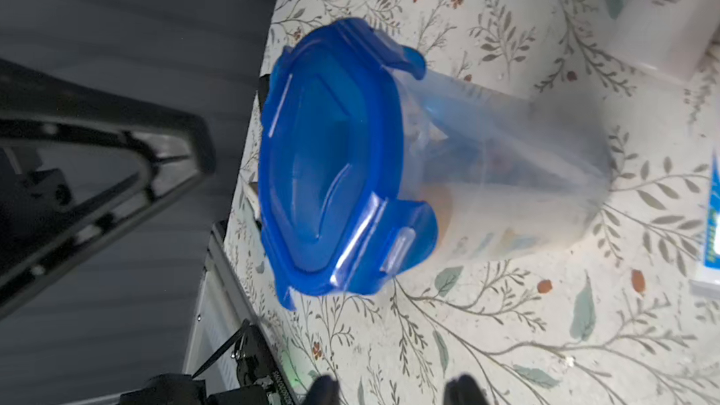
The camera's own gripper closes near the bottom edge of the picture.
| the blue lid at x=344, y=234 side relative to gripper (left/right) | left |
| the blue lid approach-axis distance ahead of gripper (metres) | 0.045 |
